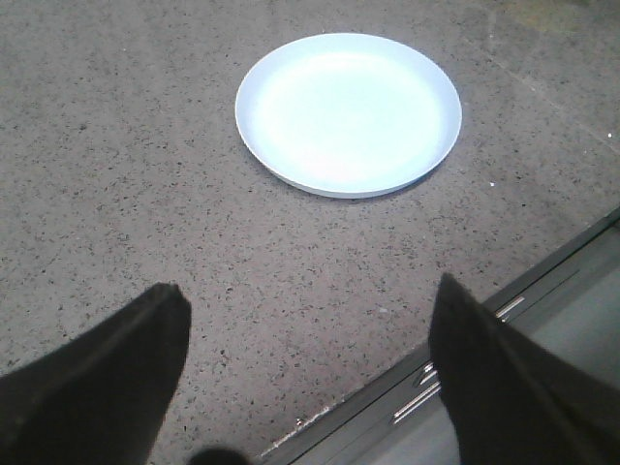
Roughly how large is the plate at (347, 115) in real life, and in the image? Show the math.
True size ≈ 18.1 cm
Opposite edges: (235, 115), (460, 115)
Size in pixels = 460 - 235 = 225 px
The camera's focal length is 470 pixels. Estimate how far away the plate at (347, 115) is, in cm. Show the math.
Distance from the camera = focal length × true size / size in pixels = 470 × 18.1 / 225 = 37.8 cm
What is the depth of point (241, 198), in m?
0.359
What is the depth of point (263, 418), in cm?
27.2
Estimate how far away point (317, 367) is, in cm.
28.7
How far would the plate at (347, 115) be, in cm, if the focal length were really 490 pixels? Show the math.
Distance from the camera = focal length × true size / size in pixels = 490 × 18.1 / 225 = 39.4 cm
